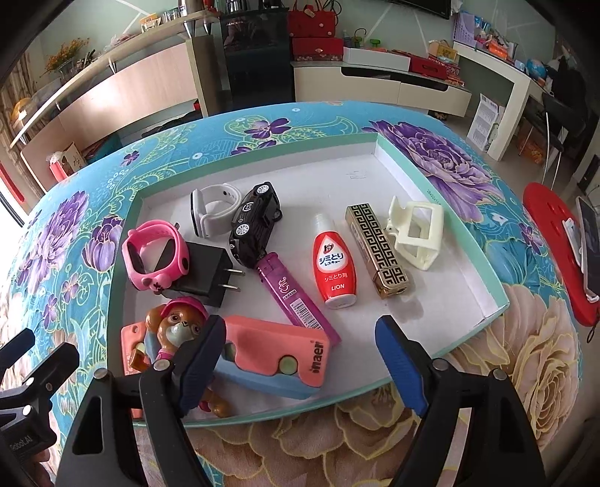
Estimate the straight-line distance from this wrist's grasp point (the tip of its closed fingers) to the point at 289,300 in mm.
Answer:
23

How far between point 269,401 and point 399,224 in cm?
15.8

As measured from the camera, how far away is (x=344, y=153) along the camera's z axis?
0.814 ft

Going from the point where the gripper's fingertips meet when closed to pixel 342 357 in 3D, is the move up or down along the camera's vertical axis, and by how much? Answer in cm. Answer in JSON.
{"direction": "down", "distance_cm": 2.9}

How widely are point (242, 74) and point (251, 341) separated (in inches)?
49.55

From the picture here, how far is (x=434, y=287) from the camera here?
0.159 metres

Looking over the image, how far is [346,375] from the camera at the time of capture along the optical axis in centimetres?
13.2

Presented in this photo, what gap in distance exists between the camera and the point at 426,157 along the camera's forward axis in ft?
0.833

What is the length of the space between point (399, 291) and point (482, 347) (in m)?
0.089

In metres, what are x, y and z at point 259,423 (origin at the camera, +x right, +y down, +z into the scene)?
(-0.025, 0.107, 0.118)

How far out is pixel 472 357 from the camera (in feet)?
0.409

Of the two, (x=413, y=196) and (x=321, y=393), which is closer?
(x=321, y=393)

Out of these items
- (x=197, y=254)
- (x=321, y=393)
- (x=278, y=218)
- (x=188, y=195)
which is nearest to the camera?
(x=321, y=393)

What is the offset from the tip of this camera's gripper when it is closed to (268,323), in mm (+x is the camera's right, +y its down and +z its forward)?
(-19, 1, -1)

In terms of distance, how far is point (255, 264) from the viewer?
169 mm

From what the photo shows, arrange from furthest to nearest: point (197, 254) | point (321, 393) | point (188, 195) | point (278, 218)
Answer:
point (188, 195)
point (278, 218)
point (197, 254)
point (321, 393)

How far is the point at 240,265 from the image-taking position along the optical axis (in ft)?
0.587

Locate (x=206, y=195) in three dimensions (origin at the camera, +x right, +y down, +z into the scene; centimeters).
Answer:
(-9.1, -6.2, 20.8)

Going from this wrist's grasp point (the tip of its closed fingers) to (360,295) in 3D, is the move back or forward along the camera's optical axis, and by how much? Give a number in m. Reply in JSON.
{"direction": "forward", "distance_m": 0.031}

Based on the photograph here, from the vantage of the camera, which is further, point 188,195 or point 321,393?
point 188,195

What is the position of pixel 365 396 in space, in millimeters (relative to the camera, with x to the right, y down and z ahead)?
(43, 89, 123)

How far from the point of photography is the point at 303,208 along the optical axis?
0.210 metres

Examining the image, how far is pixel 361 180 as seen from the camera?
22.9cm

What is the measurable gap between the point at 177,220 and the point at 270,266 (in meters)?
0.126

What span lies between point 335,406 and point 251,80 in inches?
51.35

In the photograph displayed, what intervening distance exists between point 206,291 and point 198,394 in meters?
0.079

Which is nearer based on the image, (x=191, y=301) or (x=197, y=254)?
(x=191, y=301)
